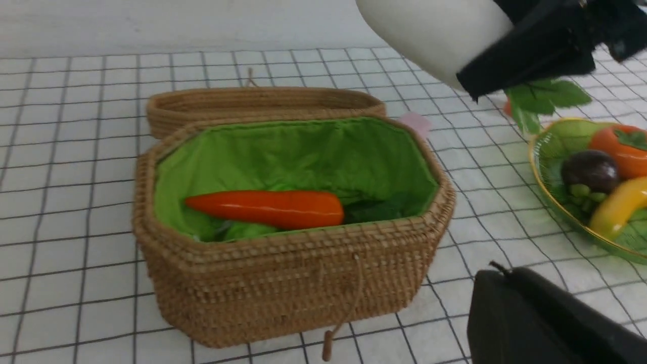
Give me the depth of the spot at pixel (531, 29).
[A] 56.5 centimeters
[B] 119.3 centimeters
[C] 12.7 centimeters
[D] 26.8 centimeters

D

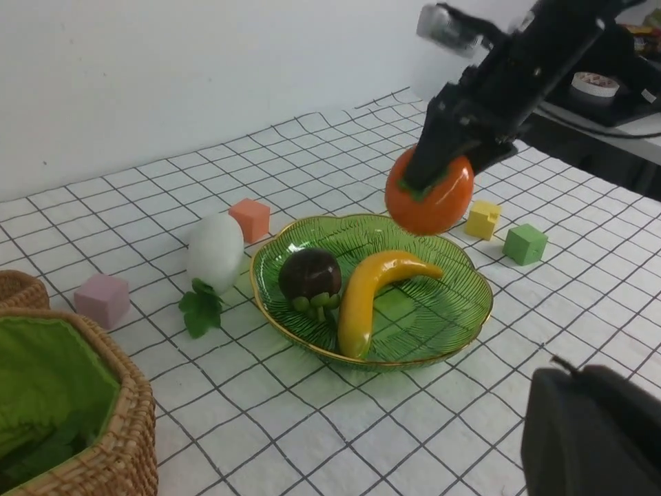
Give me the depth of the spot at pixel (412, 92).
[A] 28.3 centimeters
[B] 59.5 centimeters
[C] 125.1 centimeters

C

